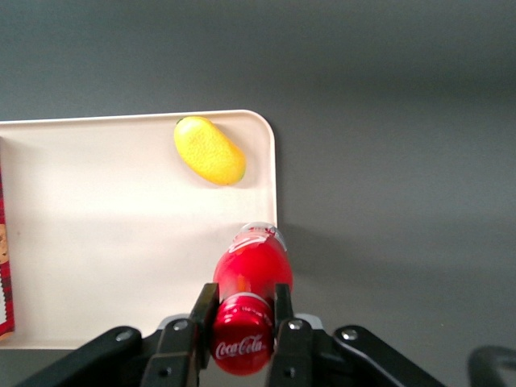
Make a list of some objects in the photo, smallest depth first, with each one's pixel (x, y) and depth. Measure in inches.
1. yellow mango: [199, 143], 11.8 in
2. white tray: [107, 226], 14.1 in

